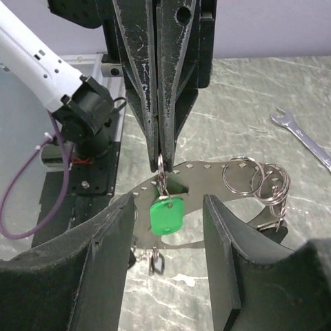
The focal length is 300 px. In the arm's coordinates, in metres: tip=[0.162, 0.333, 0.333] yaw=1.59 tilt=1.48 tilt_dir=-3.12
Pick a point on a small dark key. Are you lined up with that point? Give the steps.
Small dark key: at (156, 261)
Going straight down, the gripper lands at: (184, 312)
Error right in the image ≈ -0.042 m
Error up in the image ≈ 0.070 m
Image right, in the arm's axes = (cos(yaw), sin(yaw)) = (cos(1.59), sin(1.59)) = (-0.019, 1.000)
Image up, in the arm's axes = (-sin(yaw), cos(yaw)) = (-1.000, -0.019)
Move = error right × image right + error up × image up = -0.042 × (-0.019, 1.000) + 0.070 × (-1.000, -0.019) = (-0.069, -0.043) m
Target = tip + move = (0.162, 0.333) + (-0.069, -0.043) = (0.093, 0.290) m
Distance to move = √((-0.069)² + (-0.043)²) = 0.081 m
Lined up (within 0.02 m)? 0.081 ≥ 0.02, so no
